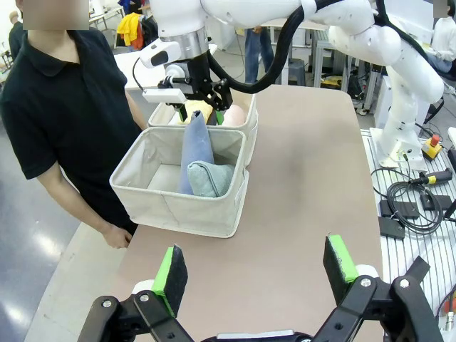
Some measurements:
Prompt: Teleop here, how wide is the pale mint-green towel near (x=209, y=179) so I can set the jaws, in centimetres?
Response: 6.6 centimetres

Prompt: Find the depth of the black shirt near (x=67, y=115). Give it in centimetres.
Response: 53.9 centimetres

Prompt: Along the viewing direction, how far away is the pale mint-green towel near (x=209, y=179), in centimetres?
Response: 48.7 centimetres

